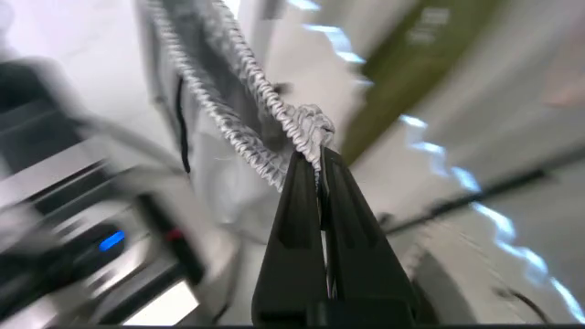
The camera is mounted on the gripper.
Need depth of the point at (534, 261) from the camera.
About 1.30 m from the camera.
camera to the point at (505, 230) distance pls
The camera is 1.32 m from the point at (505, 230).
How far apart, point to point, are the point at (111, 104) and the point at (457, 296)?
Estimated: 1.34 m.
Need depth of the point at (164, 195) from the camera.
The point at (164, 195) sits about 0.79 m away.
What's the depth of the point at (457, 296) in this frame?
0.84 m or so.
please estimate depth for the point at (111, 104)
1.12 m or so.
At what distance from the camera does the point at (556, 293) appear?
It's roughly 1.28 m from the lens.
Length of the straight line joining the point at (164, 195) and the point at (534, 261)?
Estimated: 1.55 m.
